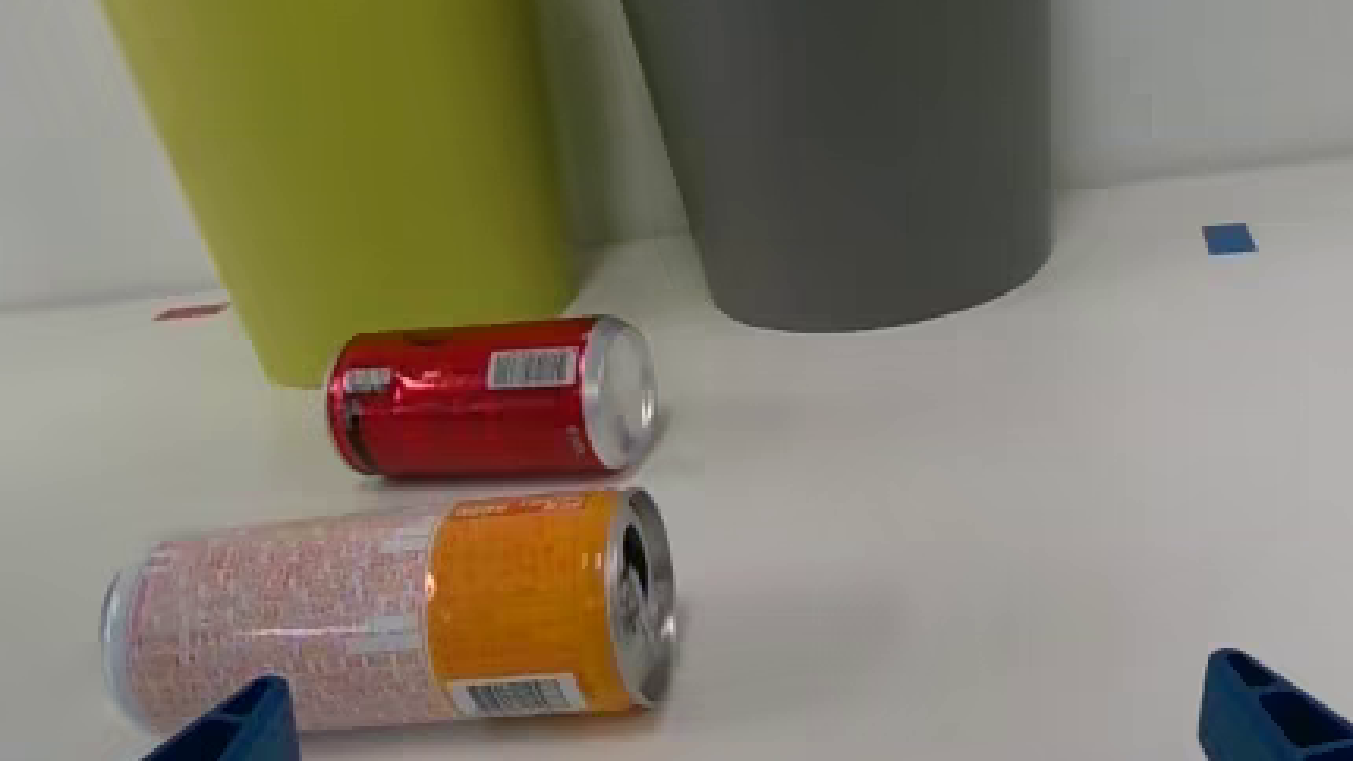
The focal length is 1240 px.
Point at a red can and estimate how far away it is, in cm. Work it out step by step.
Pixel: (552, 391)
Edges: (328, 403), (655, 394)
Apparent size = √((655 - 328)² + (403 - 394)²) = 327 px
Actual size ≈ 11.2 cm
Depth = focal length × actual size / apparent size = 1240 × 11.2 / 327 = 42.5 cm
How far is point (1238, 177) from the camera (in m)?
0.609
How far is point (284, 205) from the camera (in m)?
0.514
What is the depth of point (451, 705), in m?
0.287
